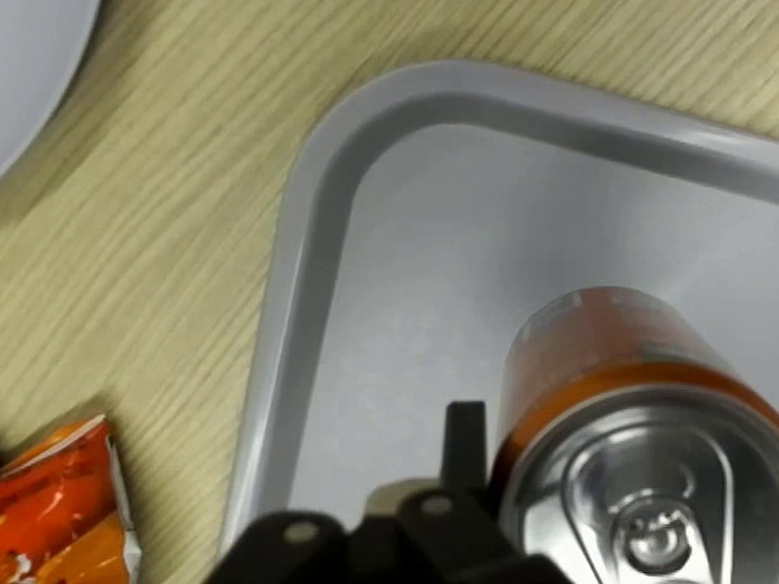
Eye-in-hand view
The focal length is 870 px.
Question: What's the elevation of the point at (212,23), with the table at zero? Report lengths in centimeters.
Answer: 0.0 cm

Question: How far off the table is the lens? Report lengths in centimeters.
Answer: 29.6 cm

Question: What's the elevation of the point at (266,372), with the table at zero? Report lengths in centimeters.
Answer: 1.8 cm

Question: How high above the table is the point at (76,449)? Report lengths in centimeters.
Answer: 2.0 cm

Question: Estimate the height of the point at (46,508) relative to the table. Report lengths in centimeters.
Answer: 3.3 cm

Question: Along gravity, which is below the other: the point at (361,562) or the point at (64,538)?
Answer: the point at (64,538)

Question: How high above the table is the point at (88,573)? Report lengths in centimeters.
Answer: 3.9 cm

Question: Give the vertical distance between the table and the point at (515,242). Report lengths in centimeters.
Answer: 0.0 cm

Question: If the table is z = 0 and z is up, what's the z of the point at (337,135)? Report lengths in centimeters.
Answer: 1.8 cm

